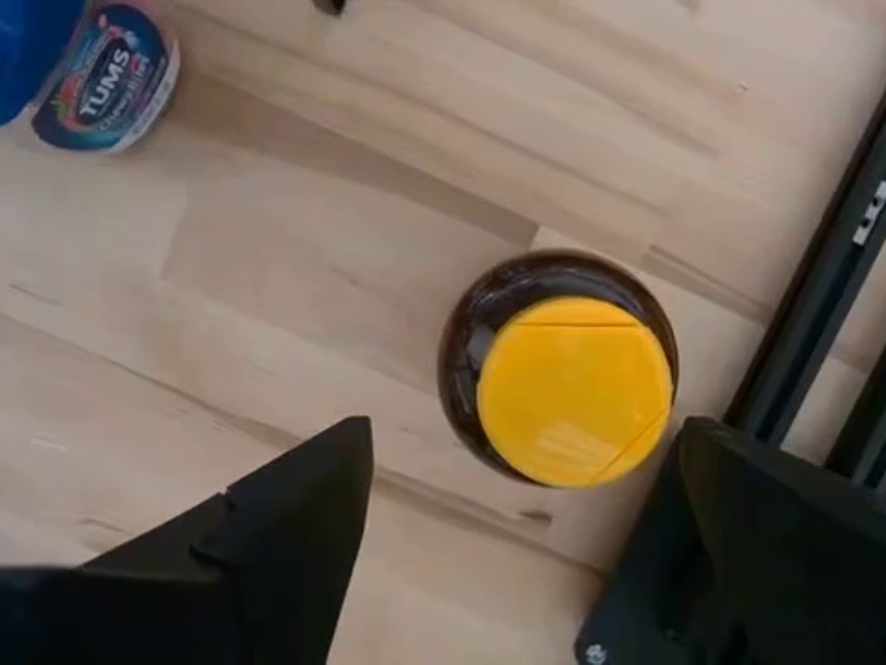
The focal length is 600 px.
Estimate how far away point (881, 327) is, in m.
0.275
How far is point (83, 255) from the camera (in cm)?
27.6
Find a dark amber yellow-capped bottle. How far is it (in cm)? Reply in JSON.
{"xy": [558, 342], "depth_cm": 14.5}
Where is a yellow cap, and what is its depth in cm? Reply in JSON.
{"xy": [574, 386], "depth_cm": 14.5}
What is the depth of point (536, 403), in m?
0.146
